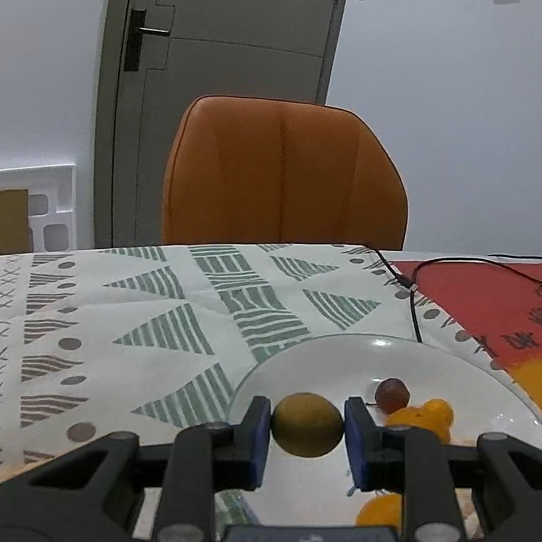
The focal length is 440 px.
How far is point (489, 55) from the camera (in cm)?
89.6
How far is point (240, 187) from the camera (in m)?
0.701
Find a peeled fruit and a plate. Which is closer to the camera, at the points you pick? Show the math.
Peeled fruit: pixel (306, 421), depth ≈ 13.0 cm
Plate: pixel (302, 491), depth ≈ 22.6 cm
Compare the depths: 13.0 < 22.6
Answer: peeled fruit
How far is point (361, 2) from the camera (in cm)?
133.9
